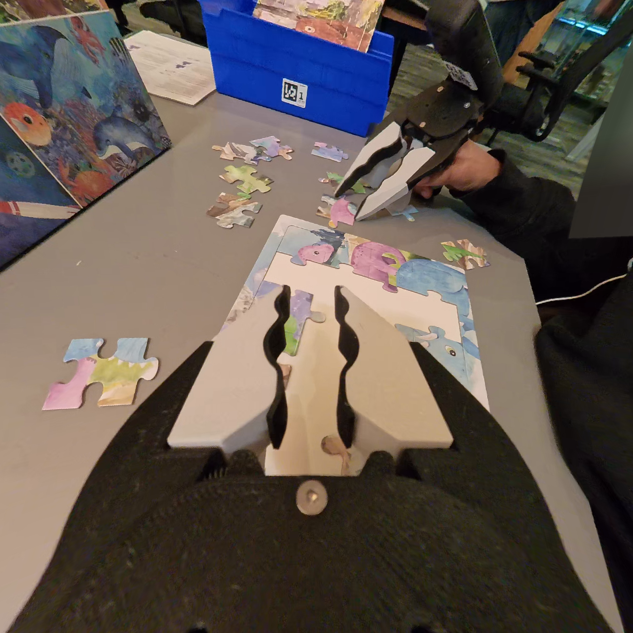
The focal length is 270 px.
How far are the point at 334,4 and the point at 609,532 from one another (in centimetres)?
79.6

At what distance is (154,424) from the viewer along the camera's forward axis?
6.7 centimetres

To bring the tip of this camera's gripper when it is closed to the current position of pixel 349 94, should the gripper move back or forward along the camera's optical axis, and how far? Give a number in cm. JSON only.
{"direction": "forward", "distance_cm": 26.2}

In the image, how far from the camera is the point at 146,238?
239 mm

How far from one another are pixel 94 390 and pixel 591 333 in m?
0.368

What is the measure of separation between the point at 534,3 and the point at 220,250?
176.2cm

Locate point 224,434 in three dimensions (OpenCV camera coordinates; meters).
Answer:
(-0.023, 0.029, 0.065)

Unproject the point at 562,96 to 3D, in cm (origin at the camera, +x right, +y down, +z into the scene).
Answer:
(136.6, -122.2, 147.2)

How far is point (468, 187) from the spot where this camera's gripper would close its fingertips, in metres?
0.304

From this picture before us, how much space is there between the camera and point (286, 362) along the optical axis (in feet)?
0.645

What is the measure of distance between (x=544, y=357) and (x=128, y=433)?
301 millimetres

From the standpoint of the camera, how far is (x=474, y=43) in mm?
219

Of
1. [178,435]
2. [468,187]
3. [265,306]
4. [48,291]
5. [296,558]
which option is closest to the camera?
[296,558]

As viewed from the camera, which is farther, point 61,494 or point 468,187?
point 468,187

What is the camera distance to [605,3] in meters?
3.173

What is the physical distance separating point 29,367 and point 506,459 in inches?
9.54

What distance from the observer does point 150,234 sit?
243 mm

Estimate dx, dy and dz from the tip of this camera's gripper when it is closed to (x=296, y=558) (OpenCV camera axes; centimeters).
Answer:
(-0.3, 5.3, -11.0)

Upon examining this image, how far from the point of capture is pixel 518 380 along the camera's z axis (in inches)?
8.99

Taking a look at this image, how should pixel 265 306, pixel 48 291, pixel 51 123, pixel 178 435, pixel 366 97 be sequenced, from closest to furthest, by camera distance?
pixel 178 435
pixel 265 306
pixel 48 291
pixel 51 123
pixel 366 97

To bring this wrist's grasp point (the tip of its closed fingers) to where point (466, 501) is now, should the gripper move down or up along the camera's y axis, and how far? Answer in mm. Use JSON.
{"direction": "down", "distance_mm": 51}

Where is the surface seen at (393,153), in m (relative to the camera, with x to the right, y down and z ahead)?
(0.092, -0.194, 0.317)

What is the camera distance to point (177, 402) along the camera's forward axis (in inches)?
2.87

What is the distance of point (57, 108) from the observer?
21.7 cm

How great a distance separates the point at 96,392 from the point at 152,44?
702mm

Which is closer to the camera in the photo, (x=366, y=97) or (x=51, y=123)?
(x=51, y=123)

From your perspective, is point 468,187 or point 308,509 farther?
point 468,187
